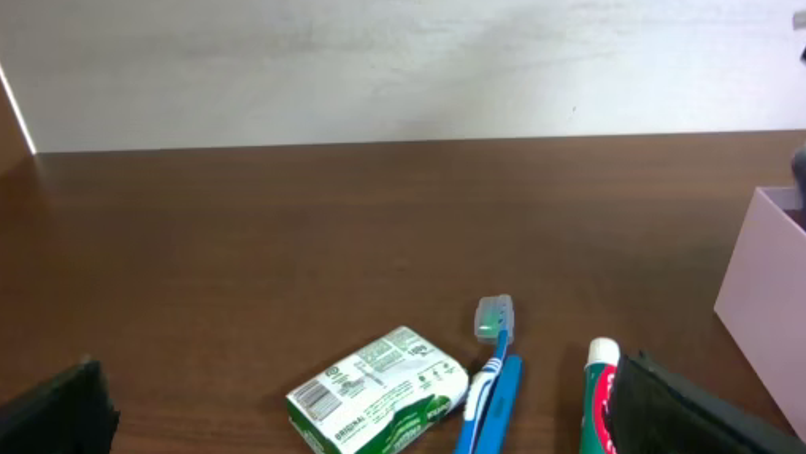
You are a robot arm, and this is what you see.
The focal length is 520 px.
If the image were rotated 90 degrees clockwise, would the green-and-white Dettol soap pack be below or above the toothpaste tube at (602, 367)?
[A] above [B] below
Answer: [A]
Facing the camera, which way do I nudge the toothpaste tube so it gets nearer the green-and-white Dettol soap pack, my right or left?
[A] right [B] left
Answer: [A]
